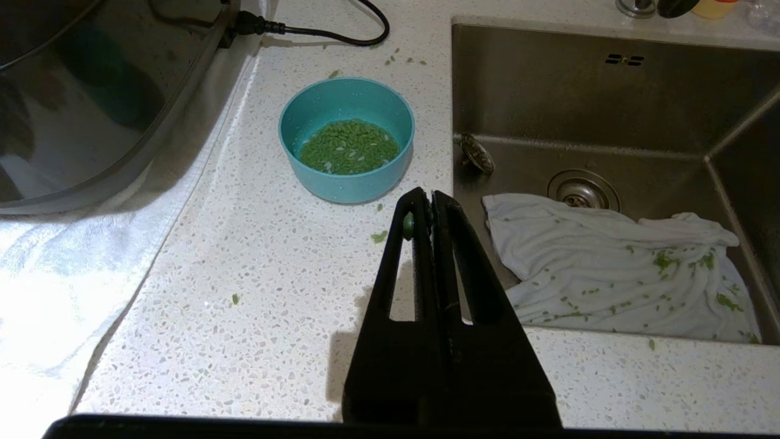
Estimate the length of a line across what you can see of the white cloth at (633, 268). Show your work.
Real span ≈ 33.3 cm
Edge pixels: (499, 257), (741, 277)
Span in pixels = √((741 - 499)² + (277 - 257)²) = 243 px
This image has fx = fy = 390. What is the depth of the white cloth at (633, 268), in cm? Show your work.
Distance from the camera = focal length · real span / span in pixels = 390 · 33.3 / 243 = 53.4 cm
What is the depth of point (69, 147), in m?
0.224
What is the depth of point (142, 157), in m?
0.263
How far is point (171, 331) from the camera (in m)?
0.267
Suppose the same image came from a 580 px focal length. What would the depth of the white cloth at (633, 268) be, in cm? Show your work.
Distance from the camera = focal length · real span / span in pixels = 580 · 33.3 / 243 = 79.5 cm
